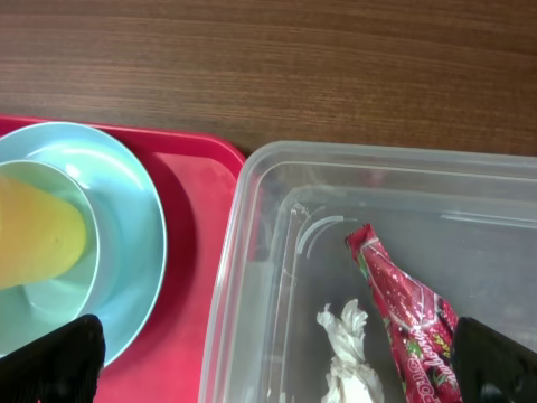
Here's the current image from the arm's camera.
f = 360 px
gripper axis vs the red tray at (192, 162): inside 3.7 centimetres? Write 1 for yes and 0 for no.
Answer:
0
left or right for the red wrapper at (418, 315)
Answer:
right
quick check: the small yellow cup at (3, 233) left or right of the tool tip
Answer:
left
How far does the hand have to reach forward to get level with the red tray at (192, 162), in cm?
Answer:
18.0
